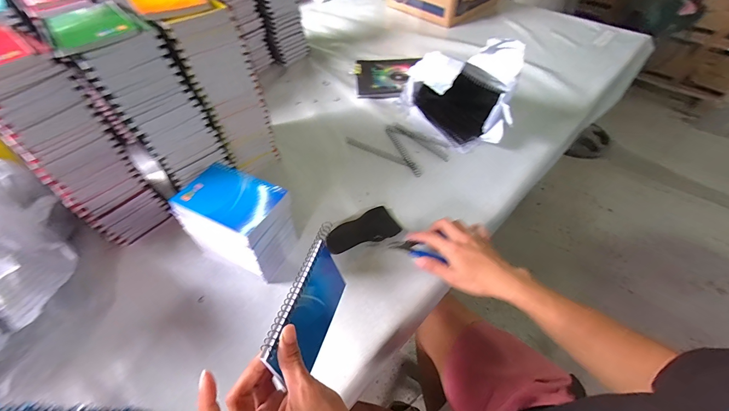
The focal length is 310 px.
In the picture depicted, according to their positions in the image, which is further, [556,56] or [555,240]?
[555,240]

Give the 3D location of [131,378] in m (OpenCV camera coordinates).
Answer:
(-0.281, 0.209, 0.369)

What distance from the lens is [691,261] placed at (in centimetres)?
129.8

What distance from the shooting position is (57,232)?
444 millimetres

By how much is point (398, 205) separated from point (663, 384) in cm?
36.4

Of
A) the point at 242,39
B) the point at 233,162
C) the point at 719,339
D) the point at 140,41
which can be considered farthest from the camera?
the point at 719,339

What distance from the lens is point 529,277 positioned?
367 millimetres

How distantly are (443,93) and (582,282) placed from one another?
1156mm

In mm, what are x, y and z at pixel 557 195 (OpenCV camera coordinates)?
(935, -49, 1478)

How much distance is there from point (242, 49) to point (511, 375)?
2.109 ft

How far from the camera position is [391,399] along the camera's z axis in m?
1.017

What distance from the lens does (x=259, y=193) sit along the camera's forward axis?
0.393m

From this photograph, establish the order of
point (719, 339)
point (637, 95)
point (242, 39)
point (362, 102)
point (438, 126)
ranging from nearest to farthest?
1. point (242, 39)
2. point (438, 126)
3. point (362, 102)
4. point (719, 339)
5. point (637, 95)

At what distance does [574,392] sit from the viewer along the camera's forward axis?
1.501ft

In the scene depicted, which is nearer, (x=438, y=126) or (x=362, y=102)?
(x=438, y=126)

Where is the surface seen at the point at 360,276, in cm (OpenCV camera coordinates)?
(-0.5, 10.3, 44.6)

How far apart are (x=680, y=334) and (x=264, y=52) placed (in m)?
1.711

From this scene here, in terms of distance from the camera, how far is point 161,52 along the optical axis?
1.216 feet

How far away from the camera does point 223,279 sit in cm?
45.0

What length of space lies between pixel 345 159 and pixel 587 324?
1.447 ft

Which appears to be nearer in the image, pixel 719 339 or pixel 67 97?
pixel 67 97

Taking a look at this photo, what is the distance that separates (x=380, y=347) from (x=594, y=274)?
4.222ft

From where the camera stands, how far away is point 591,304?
1.266m
